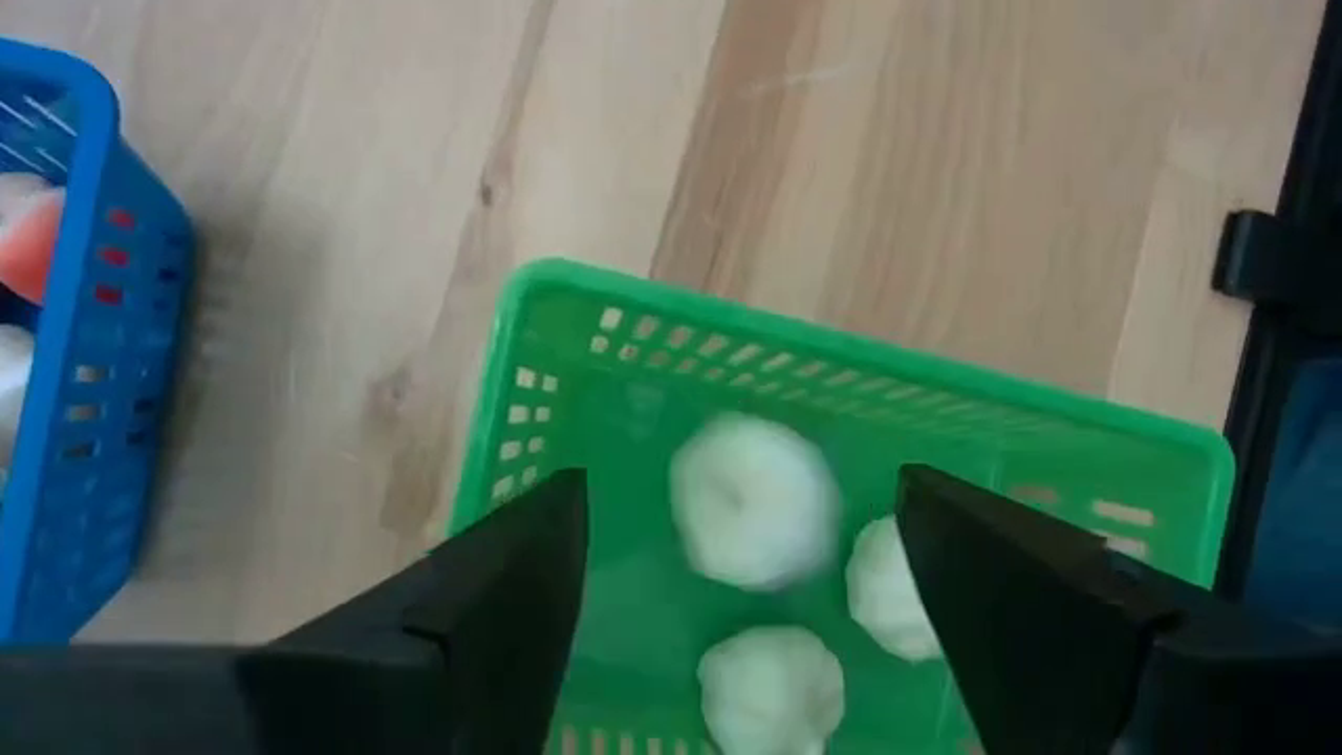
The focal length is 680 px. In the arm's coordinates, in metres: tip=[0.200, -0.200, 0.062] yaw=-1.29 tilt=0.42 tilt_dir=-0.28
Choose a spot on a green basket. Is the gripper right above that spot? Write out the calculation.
Green basket: at (567, 395)
Where the gripper would land: (657, 460)
Gap right in the picture ≈ -0.023 m
Gap up in the picture ≈ 0.017 m
Picture right, in the arm's axes = (cos(yaw), sin(yaw)) = (cos(-1.29), sin(-1.29)) = (0.277, -0.961)
Picture up, in the arm's axes = (-sin(yaw), cos(yaw)) = (0.961, 0.277)
Move = gap right × picture right + gap up × picture up = -0.023 × (0.277, -0.961) + 0.017 × (0.961, 0.277) = (0.010, 0.027) m
New position = tip + move = (0.200, -0.200) + (0.010, 0.027) = (0.210, -0.173) m
Length of the move = √(0.010² + 0.027²) = 0.029 m
Lined up (within 0.02 m)? 0.029 ≥ 0.02, so no
